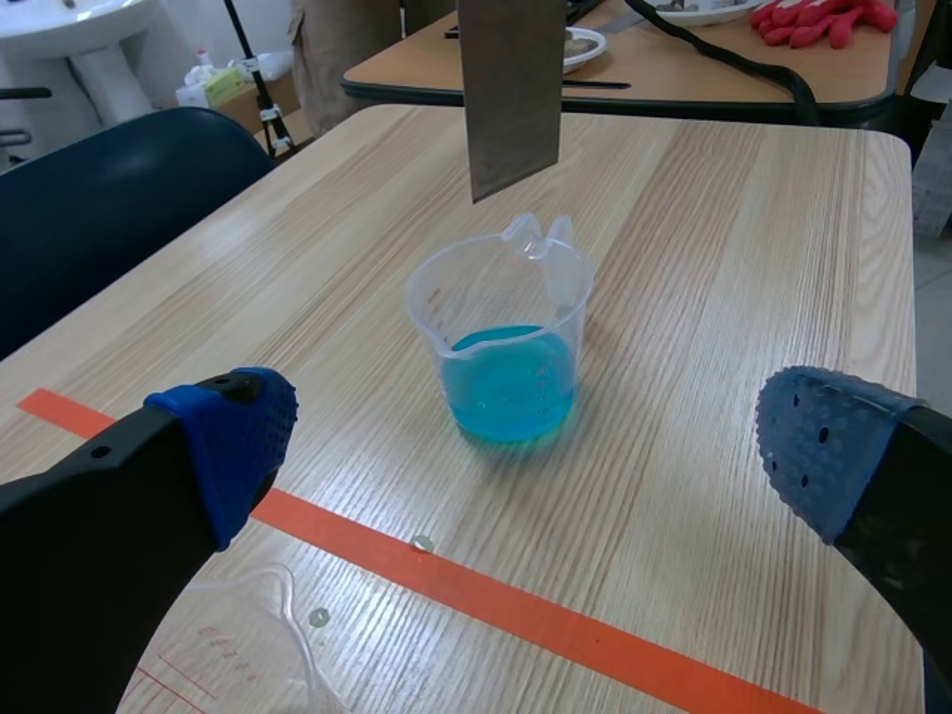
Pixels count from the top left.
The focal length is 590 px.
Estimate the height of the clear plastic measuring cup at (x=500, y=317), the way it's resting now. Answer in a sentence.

I'd say 8.4 centimetres.

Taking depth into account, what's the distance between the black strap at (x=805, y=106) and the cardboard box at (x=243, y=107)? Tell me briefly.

Around 194.6 centimetres, point to point.

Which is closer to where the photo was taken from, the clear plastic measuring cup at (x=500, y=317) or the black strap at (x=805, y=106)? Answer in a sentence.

The closer one is the clear plastic measuring cup.

